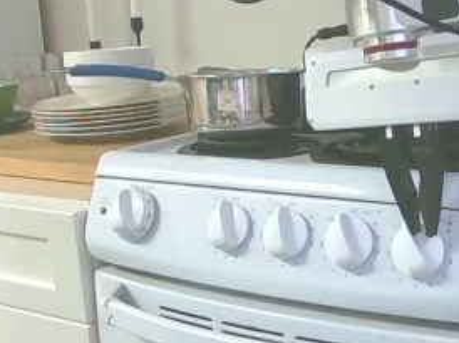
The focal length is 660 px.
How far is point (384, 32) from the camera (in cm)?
55.5
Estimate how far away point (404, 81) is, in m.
0.567
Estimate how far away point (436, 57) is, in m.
0.550
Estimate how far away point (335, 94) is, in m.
0.611
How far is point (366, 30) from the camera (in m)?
0.557
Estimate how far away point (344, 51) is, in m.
0.602
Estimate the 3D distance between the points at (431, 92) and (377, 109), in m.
0.054
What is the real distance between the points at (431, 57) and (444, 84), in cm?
2.6
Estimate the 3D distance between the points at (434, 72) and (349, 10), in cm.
9.1
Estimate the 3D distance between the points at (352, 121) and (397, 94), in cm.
5.4
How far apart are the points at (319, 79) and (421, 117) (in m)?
0.109
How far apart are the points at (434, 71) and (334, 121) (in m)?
0.113
